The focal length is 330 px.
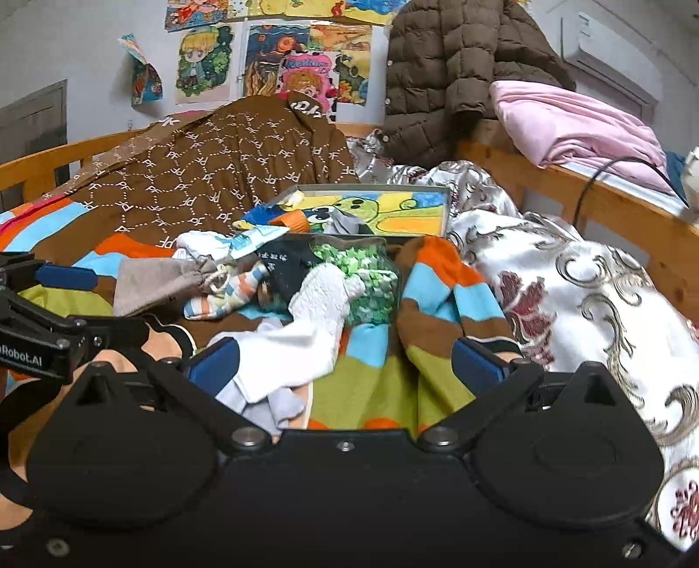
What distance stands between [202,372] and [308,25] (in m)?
1.54

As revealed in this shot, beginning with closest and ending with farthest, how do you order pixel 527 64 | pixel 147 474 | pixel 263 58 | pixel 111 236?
pixel 147 474 → pixel 111 236 → pixel 527 64 → pixel 263 58

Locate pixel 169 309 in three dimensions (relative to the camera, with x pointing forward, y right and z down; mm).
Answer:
(405, -264, 33)

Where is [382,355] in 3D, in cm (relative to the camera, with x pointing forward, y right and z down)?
(34.9, 3.1, 7.7)

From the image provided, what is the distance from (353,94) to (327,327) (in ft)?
4.09

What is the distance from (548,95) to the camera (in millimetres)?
594

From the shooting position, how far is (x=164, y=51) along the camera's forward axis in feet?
3.32

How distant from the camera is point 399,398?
0.963 feet

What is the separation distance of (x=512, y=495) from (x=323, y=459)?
0.03 m

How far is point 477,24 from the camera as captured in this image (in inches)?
29.01

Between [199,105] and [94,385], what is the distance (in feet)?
4.98

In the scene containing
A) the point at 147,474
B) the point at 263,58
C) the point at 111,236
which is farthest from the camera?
the point at 263,58

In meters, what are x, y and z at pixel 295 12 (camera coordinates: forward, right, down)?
(1.036, -0.266, -1.220)

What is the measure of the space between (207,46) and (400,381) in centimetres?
156.1

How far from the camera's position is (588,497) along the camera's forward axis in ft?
0.12

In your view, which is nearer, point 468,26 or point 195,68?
point 468,26

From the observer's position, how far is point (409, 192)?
0.77 metres

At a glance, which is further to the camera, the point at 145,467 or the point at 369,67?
the point at 369,67

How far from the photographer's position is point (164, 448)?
49 mm

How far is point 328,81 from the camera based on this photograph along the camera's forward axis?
120.0 cm

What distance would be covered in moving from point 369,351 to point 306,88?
128.1 cm

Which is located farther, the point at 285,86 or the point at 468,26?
the point at 285,86

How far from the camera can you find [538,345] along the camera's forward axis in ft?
0.97
